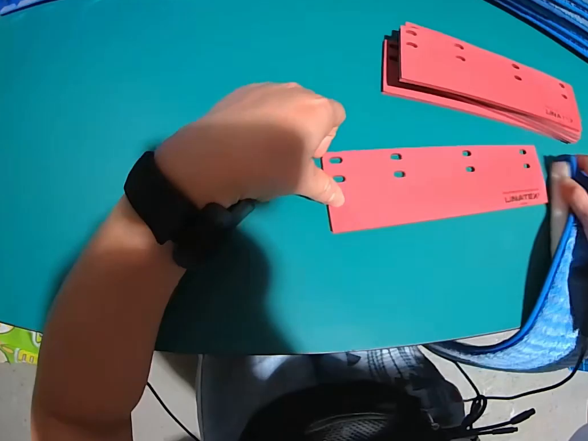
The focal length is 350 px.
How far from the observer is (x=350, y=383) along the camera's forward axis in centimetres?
40.4

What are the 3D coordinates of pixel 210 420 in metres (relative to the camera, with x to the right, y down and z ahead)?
(-0.119, 0.244, 0.381)

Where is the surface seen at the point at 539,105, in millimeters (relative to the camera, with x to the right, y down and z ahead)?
(237, -117, 271)

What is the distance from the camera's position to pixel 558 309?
0.24 metres

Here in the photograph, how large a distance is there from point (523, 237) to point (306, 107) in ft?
0.76

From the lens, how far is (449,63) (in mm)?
269

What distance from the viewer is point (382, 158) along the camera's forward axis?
10.70 inches

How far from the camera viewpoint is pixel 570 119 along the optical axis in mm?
275

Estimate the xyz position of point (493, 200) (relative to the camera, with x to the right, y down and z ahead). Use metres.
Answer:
(0.174, -0.017, 0.272)

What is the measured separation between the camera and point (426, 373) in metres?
0.42

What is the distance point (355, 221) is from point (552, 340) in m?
0.22

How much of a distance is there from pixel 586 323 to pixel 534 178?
0.512ft

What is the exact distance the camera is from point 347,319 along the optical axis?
9.77 inches

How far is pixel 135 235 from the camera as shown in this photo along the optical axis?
15.3 cm

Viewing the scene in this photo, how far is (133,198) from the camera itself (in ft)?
0.53
